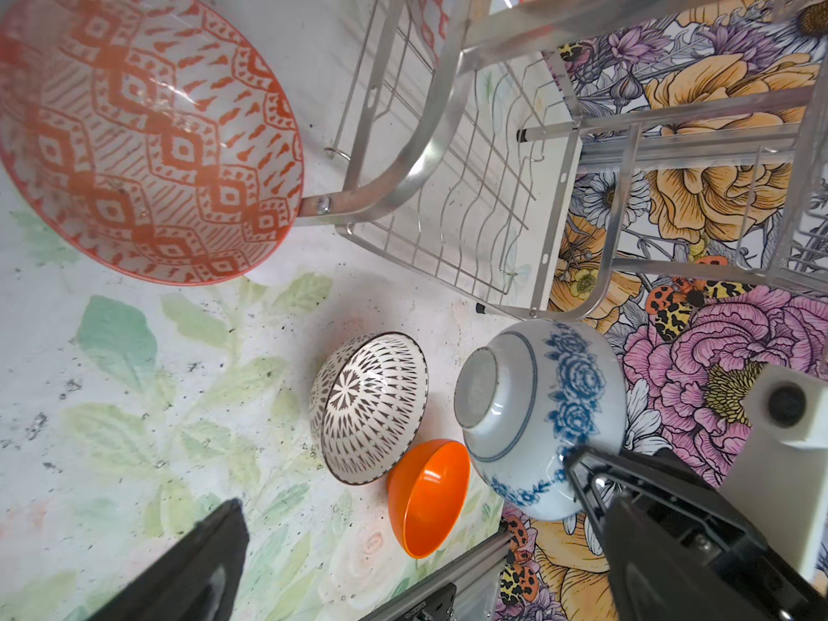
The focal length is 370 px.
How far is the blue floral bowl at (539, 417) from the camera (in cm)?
20.5
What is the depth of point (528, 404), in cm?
19.4
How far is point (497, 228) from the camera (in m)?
0.499
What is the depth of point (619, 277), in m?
0.698
